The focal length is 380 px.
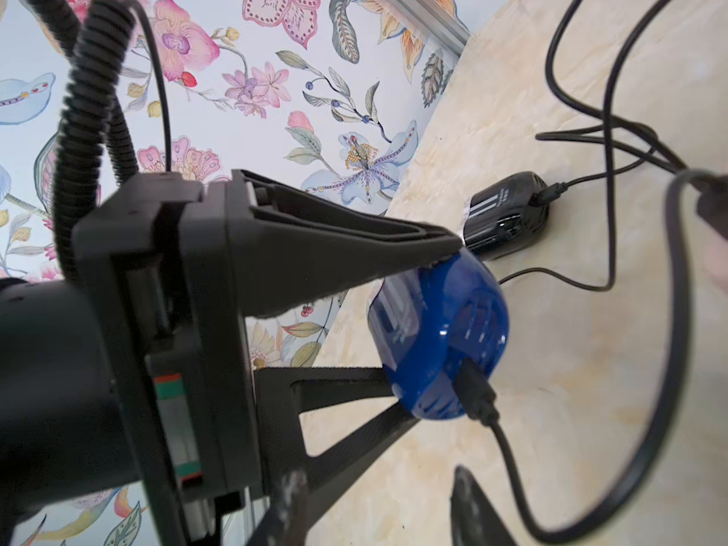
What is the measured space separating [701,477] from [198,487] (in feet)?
0.54

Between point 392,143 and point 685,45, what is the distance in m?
0.49

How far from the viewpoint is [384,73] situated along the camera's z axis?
0.68 meters

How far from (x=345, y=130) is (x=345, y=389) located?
574mm

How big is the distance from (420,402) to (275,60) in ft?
2.06

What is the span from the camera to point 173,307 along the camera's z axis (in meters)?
0.08

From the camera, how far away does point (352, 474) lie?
0.394ft

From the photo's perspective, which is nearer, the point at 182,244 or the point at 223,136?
the point at 182,244

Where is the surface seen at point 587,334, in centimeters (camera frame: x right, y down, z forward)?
(11.7, 3.0, 19.4)

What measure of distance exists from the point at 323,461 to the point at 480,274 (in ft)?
0.24

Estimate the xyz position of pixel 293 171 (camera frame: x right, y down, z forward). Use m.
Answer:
(-0.113, -0.153, 0.627)

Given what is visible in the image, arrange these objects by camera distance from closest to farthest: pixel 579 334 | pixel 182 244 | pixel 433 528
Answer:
pixel 182 244 < pixel 579 334 < pixel 433 528

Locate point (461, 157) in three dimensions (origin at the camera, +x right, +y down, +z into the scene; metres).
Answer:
(0.116, -0.127, 0.450)

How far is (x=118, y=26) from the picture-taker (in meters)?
0.10

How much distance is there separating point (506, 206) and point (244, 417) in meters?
0.23

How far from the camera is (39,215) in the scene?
517 millimetres

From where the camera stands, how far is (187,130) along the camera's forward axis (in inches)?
22.66

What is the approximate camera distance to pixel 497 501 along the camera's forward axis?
0.640 ft

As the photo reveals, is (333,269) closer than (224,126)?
Yes

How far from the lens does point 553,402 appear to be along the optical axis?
0.19 meters

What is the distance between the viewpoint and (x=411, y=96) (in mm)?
694

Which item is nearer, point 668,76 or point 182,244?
point 182,244

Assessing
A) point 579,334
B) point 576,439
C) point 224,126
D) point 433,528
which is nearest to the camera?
point 576,439
